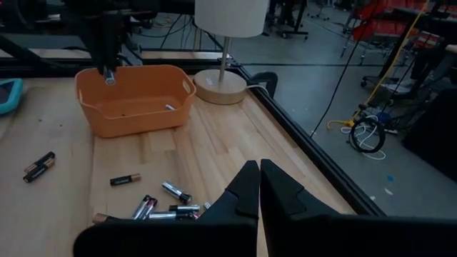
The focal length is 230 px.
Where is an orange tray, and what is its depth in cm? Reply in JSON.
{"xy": [124, 109], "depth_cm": 49.5}
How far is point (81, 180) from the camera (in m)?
0.34
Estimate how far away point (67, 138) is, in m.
0.40
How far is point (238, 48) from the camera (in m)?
3.55
